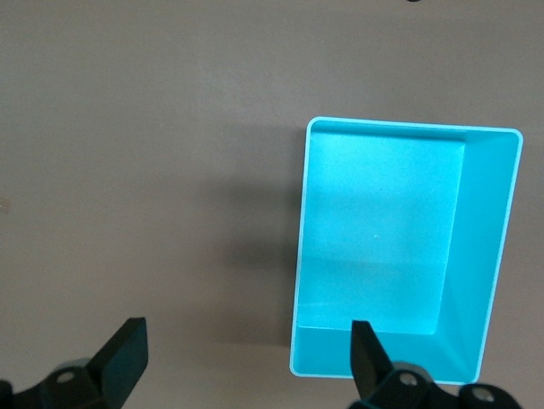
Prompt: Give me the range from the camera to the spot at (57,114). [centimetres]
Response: 48.0 cm

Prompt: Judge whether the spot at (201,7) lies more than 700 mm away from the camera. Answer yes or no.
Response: no

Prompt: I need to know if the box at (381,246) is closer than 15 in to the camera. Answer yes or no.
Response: no

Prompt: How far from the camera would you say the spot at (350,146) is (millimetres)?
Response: 481 mm

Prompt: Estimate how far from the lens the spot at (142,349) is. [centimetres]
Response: 14.7 cm

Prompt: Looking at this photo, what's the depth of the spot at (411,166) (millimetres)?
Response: 485 mm

